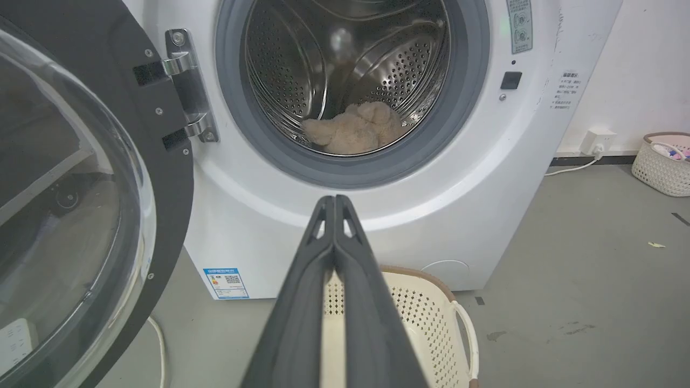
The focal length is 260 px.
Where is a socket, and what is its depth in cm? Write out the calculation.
Pixel: (600, 136)
Edge pixels: (590, 154), (604, 127)
Apparent size = sqrt((604 - 590)^2 + (154 - 127)^2) = 30 px
Actual size ≈ 11.0 cm
Depth = focal length * actual size / apparent size = 260 * 11.0 / 30 = 95.3 cm
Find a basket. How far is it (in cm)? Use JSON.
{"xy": [427, 306], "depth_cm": 49.9}
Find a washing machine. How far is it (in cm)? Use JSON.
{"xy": [161, 92], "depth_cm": 27.8}
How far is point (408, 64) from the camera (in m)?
0.669
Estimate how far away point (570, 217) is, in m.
0.806
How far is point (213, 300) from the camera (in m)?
0.613
